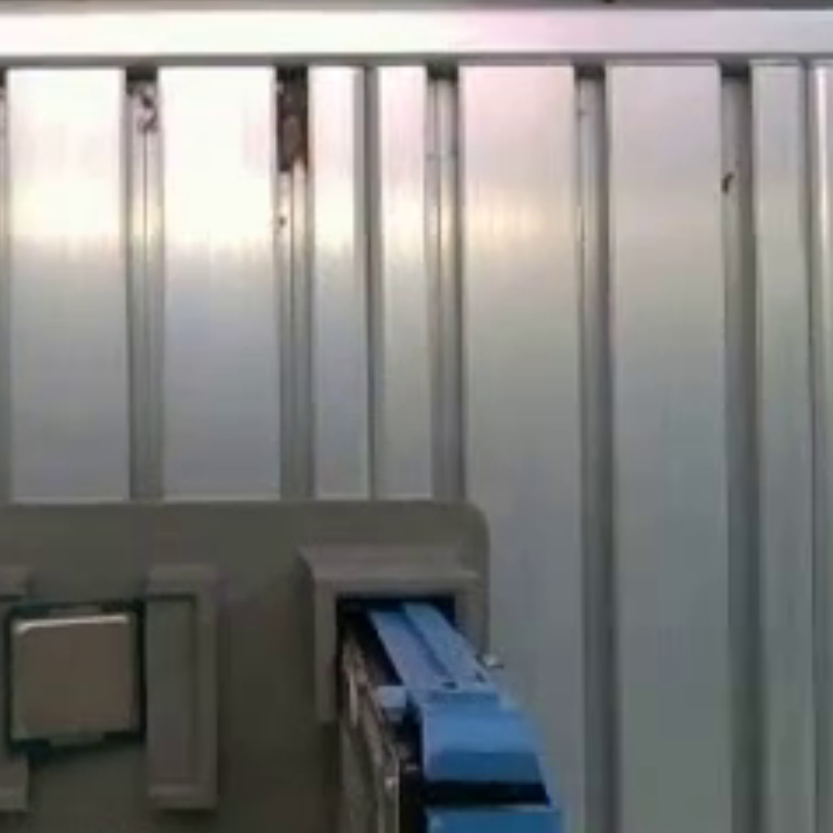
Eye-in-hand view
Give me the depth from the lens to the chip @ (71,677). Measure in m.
Around 0.348 m

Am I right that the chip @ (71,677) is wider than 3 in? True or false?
False

